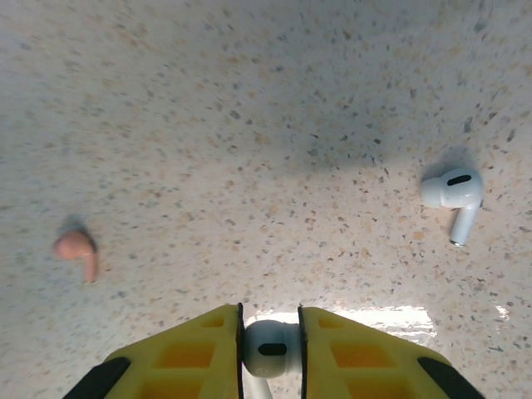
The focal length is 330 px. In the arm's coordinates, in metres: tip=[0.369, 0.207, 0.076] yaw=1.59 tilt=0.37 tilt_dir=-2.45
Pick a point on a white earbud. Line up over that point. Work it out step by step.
White earbud: at (459, 189)
Going straight down, the gripper lands at: (272, 323)
Gap right in the picture ~ 0.061 m
Gap up in the picture ~ 0.033 m
Picture right, in the arm's axes = (cos(yaw), sin(yaw)) = (cos(1.59), sin(1.59)) = (-0.019, 1.000)
Picture up, in the arm's axes = (-sin(yaw), cos(yaw)) = (-1.000, -0.019)
Move = gap right * picture right + gap up * picture up = 0.061 * (-0.019, 1.000) + 0.033 * (-1.000, -0.019) = (-0.034, 0.060) m
New position = tip + move = (0.369, 0.207) + (-0.034, 0.060) = (0.335, 0.267) m
Distance to move = sqrt((-0.034)**2 + 0.060**2) = 0.069 m
Already lined up (within 0.02 m)? 0.069 >= 0.02, so no
